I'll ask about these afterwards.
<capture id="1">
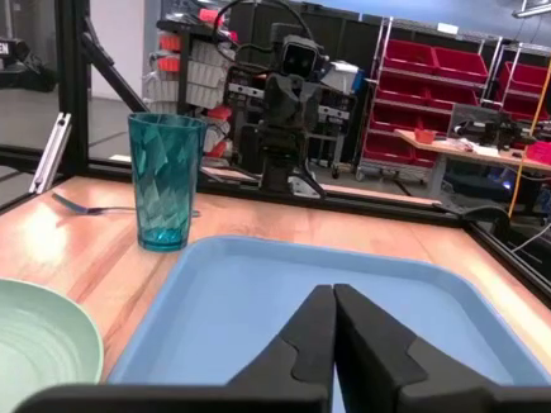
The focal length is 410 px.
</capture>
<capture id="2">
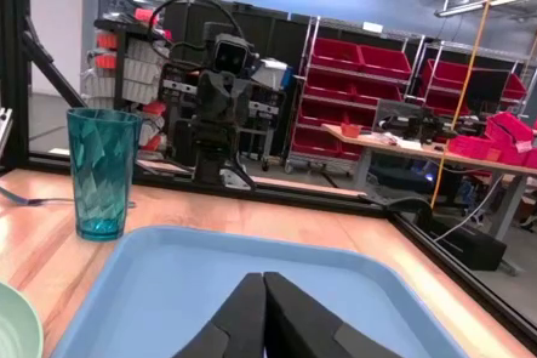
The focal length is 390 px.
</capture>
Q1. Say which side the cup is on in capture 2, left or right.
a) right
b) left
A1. b

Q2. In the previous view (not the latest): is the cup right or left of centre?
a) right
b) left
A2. b

